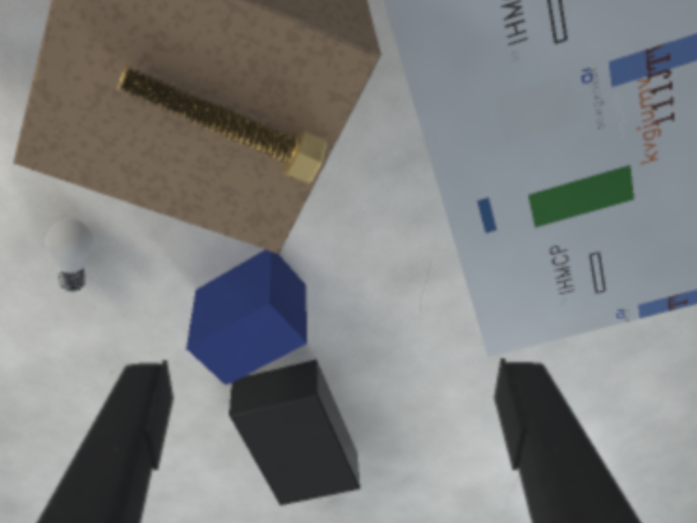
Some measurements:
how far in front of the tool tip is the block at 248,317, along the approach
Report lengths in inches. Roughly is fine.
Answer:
approx. 6 in
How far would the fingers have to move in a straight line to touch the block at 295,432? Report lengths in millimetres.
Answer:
approx. 259 mm
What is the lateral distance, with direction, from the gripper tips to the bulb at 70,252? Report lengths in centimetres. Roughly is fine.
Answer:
left: 11 cm
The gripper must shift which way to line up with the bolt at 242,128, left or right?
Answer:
left
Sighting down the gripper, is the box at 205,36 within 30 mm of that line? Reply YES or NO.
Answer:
NO
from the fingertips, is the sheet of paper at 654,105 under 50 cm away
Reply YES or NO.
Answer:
YES
